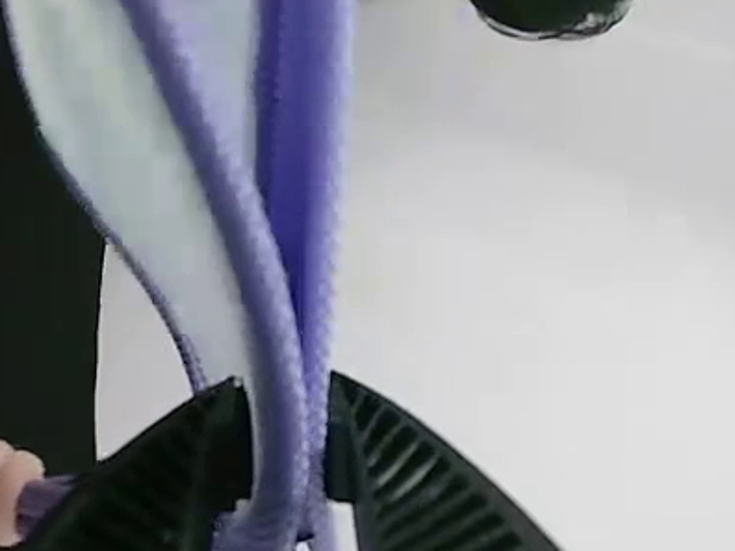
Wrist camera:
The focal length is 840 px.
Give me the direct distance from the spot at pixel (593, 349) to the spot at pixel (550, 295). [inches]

3.5 in

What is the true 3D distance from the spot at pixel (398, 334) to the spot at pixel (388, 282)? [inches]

3.1 in

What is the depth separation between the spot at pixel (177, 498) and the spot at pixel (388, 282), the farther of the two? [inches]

37.2 in

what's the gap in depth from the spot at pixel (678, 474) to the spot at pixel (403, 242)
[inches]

7.7 in

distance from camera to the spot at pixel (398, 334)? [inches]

39.5 in

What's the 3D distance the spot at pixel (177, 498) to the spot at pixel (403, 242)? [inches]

39.1 in

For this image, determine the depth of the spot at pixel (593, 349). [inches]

39.2 in

